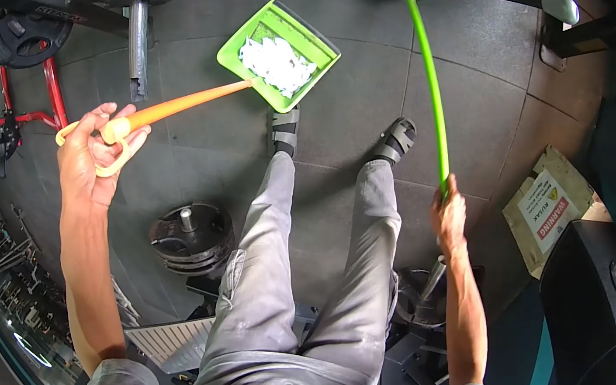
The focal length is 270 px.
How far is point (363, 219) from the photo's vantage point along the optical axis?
0.723 metres

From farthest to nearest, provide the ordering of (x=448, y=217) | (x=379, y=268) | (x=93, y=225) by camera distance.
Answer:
(x=379, y=268) → (x=448, y=217) → (x=93, y=225)

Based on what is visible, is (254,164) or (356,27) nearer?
(356,27)

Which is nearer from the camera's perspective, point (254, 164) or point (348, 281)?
point (348, 281)

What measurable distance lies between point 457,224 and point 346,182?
25.76 inches

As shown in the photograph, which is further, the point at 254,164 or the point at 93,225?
the point at 254,164

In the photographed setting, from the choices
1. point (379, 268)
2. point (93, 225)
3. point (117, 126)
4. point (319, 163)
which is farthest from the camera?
point (319, 163)

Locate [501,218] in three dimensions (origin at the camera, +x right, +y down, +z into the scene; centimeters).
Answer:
(91.5, 11.6, 102.6)

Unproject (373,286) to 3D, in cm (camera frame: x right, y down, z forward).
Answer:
(13.7, 19.0, 52.2)

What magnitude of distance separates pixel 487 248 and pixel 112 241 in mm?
2703

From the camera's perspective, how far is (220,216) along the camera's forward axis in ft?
3.834

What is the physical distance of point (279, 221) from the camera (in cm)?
68.8

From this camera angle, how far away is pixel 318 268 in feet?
4.329

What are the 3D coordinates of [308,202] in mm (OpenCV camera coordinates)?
(2, 43, 1197)

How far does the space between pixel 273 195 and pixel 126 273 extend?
2.304m

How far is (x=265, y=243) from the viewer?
61.7 cm

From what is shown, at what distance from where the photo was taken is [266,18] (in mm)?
782

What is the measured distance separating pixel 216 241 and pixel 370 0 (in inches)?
41.79

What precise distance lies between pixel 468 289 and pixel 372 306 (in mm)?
191

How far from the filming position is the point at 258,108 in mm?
994

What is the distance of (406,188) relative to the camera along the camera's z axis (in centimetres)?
106.9

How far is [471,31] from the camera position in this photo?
677 mm

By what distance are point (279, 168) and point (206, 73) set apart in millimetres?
514
